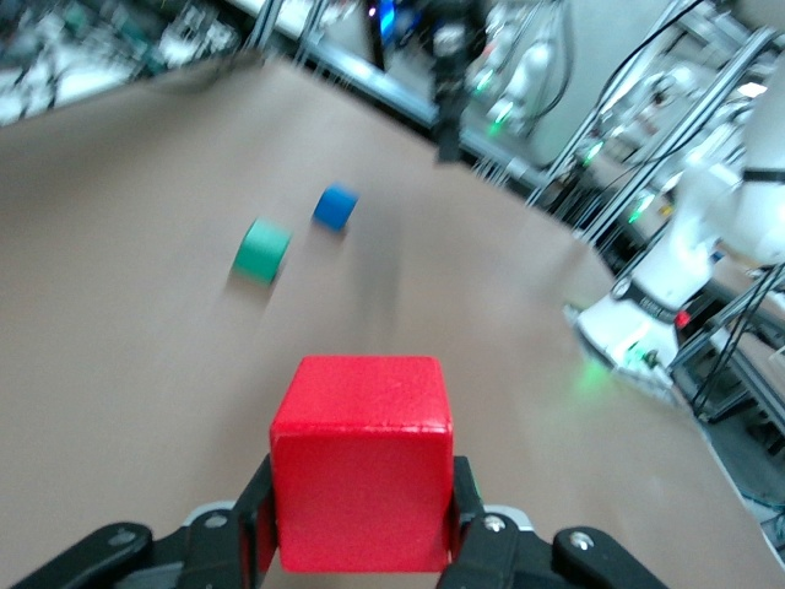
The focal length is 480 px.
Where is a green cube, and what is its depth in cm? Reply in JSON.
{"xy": [265, 242], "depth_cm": 57.6}
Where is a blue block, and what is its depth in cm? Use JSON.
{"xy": [336, 203], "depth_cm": 76.9}
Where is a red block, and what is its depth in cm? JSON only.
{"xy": [361, 432], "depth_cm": 12.6}
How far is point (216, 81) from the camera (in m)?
1.024
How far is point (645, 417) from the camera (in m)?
0.847
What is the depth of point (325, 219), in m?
0.784
